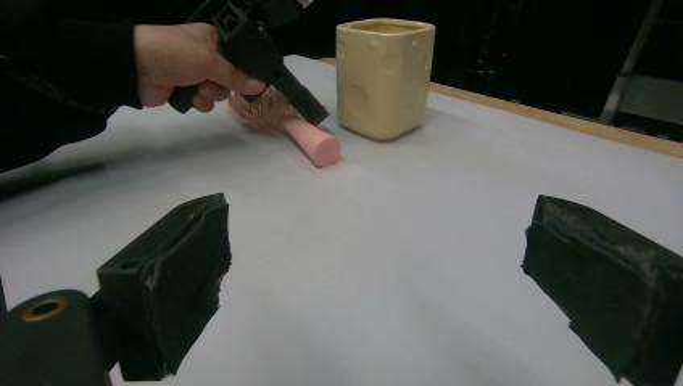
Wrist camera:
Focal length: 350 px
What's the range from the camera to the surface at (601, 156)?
approximately 34.4 centimeters
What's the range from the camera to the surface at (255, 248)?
approximately 24.5 centimeters
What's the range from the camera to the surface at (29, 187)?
approximately 31.6 centimeters
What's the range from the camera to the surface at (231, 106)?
approximately 43.3 centimeters
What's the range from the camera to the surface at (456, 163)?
approximately 33.7 centimeters
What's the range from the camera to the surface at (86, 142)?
approximately 39.1 centimeters
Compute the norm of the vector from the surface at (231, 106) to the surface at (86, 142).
approximately 16.4 centimeters
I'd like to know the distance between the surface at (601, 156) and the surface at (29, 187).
approximately 54.3 centimeters
